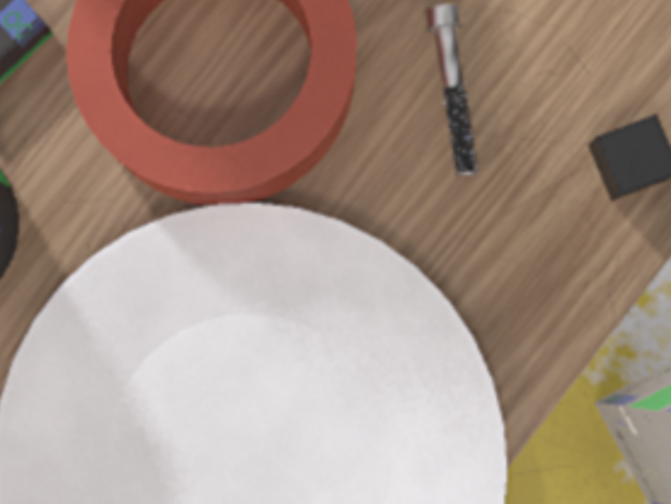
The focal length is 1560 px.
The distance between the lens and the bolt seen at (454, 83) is 24.2 inches.
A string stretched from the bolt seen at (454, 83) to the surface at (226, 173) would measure 4.0 inches.
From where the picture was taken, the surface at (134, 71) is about 24.8 inches away.
